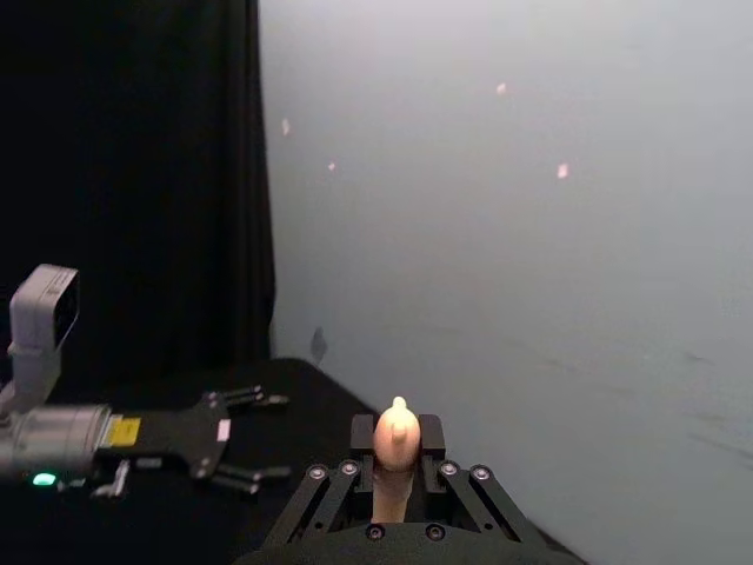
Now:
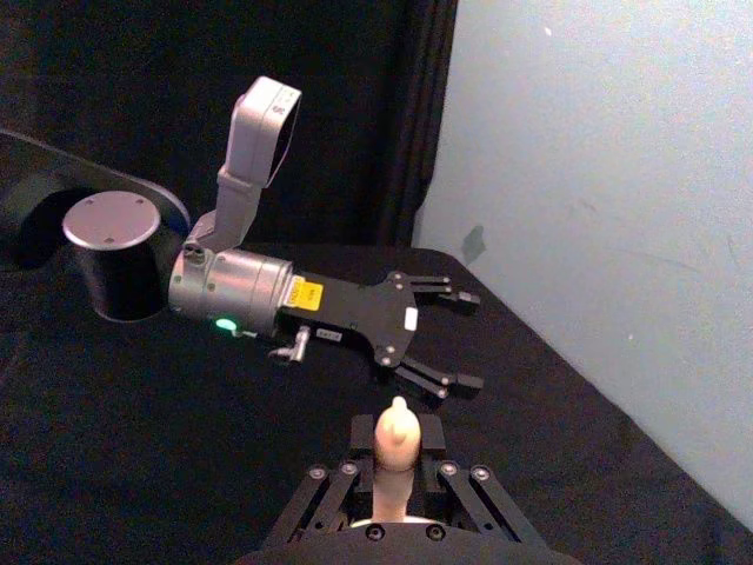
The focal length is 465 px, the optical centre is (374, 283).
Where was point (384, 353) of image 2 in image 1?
[199, 467]
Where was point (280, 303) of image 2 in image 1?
[97, 445]
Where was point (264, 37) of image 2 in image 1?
[88, 198]
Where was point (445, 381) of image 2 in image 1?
[256, 477]
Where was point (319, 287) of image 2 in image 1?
[136, 422]
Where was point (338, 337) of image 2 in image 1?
[158, 462]
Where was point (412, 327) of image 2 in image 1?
[225, 438]
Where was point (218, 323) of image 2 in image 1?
[36, 479]
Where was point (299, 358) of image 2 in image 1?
[119, 492]
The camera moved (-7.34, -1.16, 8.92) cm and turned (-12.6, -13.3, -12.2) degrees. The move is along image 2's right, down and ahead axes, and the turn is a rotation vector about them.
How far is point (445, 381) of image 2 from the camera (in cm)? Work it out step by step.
In image 1: (256, 477)
Lens distortion: small
Corrected for the turn = (256, 477) rotated by (12.6, 13.3, 12.2) degrees = (345, 346)
Shift in x = 345 - 445 = -100 px
Pixels from centre = 345 - 374 = -29 px
Depth = (focal length * move right - pixels from centre * move ahead) / shift = (465 * (-7.34) - (-29) * 8.92) / (-100) = (-3413.1 - (-258.68)) / (-100) = -3154.42 / (-100) = 31.5 cm
